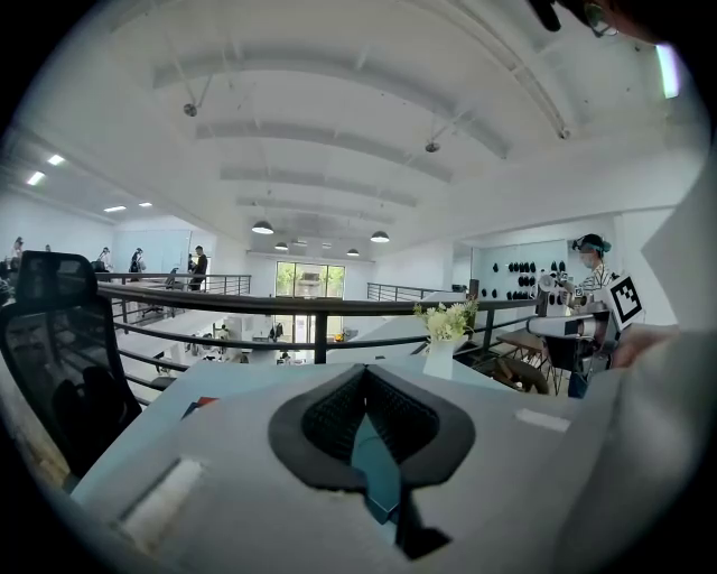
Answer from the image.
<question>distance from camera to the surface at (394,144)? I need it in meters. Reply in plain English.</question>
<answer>About 2.71 m.</answer>
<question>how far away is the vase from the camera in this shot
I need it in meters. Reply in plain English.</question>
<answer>Roughly 0.43 m from the viewpoint.</answer>
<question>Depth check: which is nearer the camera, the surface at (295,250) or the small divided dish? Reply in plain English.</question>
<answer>No small divided dish in view, so I can't say.</answer>
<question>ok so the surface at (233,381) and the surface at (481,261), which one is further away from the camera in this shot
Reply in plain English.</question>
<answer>Looks like the surface at (481,261).</answer>
